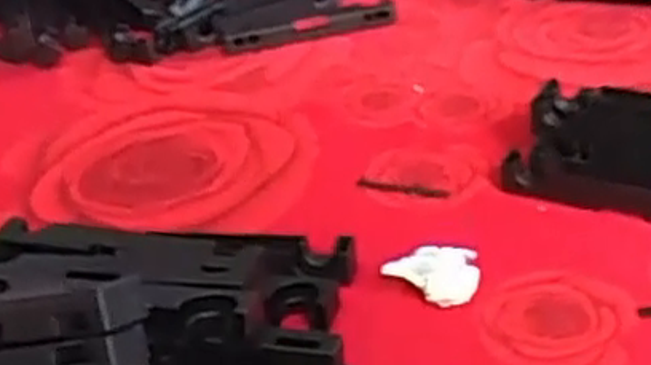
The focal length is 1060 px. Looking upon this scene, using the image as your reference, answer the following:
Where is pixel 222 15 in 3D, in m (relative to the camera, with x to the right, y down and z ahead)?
(-0.121, -0.198, 1.255)

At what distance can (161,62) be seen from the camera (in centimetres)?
121.3

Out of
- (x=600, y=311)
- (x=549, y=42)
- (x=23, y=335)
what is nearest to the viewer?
(x=23, y=335)

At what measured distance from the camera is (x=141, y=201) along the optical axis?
0.921 metres

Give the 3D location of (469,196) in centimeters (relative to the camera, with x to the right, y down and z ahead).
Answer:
(11.7, 1.2, 85.9)

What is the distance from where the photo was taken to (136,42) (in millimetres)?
1254

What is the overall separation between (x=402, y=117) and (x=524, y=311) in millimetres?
353

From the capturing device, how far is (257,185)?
914 millimetres

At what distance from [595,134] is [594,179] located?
0.036m

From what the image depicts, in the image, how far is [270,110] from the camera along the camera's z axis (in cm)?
108.4

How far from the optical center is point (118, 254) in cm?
68.8

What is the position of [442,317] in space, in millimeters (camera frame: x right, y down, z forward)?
(80, 92, 718)

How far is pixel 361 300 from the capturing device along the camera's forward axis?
2.409 feet

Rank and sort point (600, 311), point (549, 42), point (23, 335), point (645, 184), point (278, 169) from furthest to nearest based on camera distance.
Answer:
point (549, 42) → point (278, 169) → point (645, 184) → point (600, 311) → point (23, 335)

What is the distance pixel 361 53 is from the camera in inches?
45.85

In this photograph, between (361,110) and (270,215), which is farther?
(361,110)

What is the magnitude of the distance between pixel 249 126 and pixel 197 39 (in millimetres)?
250

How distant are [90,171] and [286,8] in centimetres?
37.1

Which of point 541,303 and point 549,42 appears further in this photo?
point 549,42

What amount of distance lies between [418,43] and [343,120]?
0.570ft

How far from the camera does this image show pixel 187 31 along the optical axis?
1.253 metres

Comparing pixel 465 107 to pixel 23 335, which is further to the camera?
pixel 465 107

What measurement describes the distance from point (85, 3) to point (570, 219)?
74.3cm
